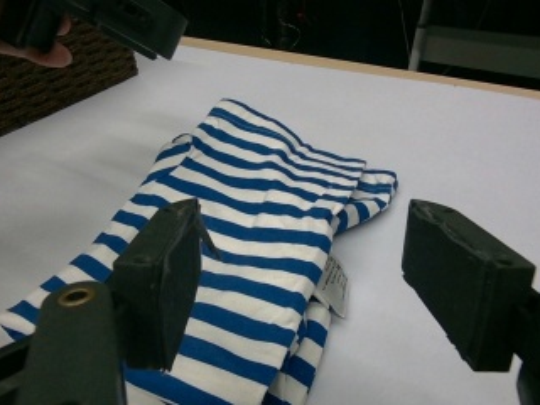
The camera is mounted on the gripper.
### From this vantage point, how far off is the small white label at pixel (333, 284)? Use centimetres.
I'd estimate 19.0cm.

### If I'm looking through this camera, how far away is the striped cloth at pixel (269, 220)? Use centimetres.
Approximately 21.2cm.

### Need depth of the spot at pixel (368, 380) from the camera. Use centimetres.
Around 16.5cm.

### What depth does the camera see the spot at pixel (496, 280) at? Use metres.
Estimated at 0.068m.

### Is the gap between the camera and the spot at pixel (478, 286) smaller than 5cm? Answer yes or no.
No

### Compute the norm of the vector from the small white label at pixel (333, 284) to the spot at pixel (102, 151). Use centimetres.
They're about 24.2cm apart.

